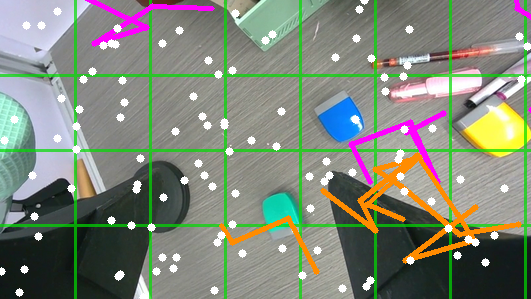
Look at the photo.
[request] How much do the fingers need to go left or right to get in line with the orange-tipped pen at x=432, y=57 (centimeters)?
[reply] Something like 20.5 cm to the right.
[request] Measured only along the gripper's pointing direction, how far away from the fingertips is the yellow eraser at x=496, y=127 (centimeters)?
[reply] 10.4 cm or so.
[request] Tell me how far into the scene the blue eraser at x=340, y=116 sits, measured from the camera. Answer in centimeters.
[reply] 33.3 cm, roughly.
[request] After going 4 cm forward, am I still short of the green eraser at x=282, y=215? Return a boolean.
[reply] True
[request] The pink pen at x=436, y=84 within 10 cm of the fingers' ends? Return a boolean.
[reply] False
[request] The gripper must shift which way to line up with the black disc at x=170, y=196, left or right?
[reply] Left, I think.
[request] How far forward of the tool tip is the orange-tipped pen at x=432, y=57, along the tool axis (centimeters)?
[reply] It's 18.7 cm.
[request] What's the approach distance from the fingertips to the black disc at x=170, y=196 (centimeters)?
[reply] That'd be 12.9 cm.
